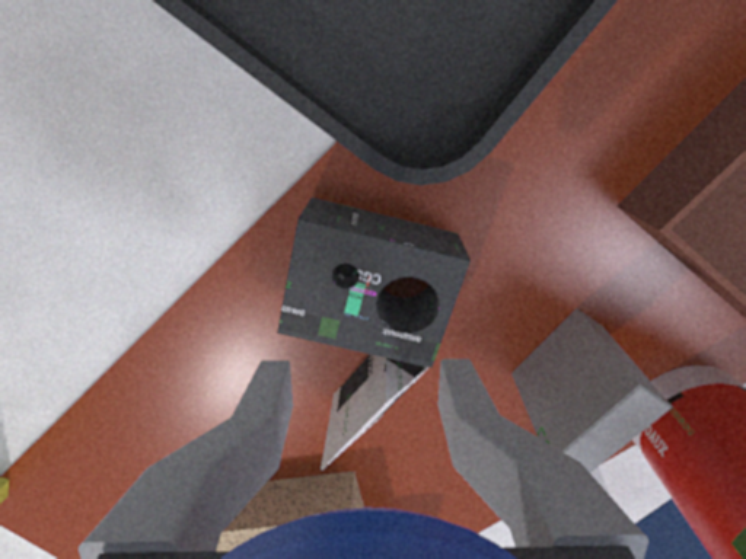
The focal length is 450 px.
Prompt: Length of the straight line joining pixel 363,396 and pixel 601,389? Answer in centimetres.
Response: 10

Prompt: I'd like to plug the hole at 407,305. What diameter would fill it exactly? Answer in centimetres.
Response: 3

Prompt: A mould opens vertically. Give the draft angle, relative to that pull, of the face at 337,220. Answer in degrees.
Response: 1

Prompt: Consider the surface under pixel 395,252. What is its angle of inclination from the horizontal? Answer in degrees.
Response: 1

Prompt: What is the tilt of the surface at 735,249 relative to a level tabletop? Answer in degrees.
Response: 0

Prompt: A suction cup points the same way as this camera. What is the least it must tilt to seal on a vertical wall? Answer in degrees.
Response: 66

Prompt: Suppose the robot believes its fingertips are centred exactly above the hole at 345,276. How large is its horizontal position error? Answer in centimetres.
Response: 2

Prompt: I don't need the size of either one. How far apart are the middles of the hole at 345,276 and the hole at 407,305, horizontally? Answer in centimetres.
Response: 3

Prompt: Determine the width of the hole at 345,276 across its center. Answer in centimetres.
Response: 1

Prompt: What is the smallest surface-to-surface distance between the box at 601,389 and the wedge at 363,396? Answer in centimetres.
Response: 4

